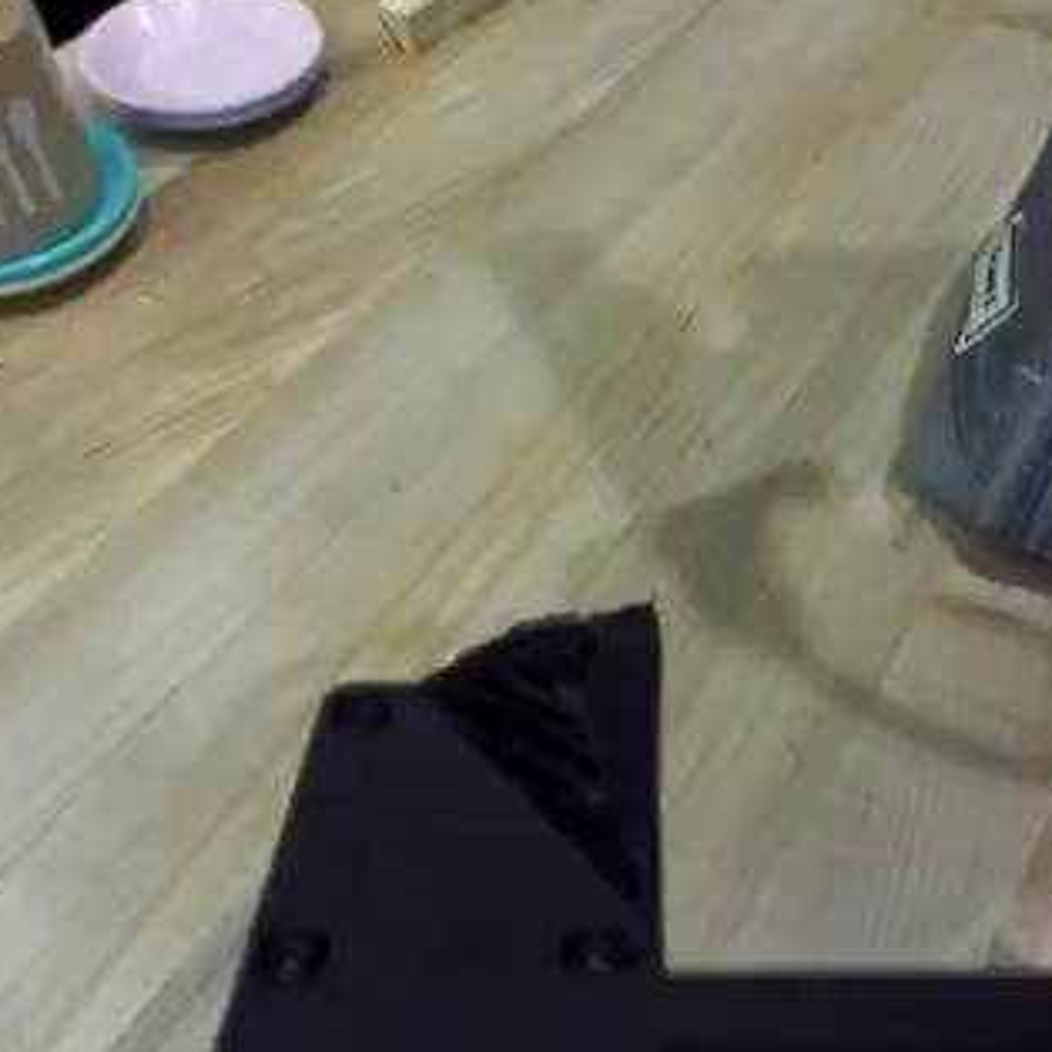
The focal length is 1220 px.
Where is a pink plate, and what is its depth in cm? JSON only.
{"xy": [192, 48], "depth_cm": 41.5}
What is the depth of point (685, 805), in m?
0.27
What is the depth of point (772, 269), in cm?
37.1
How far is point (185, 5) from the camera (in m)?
0.42
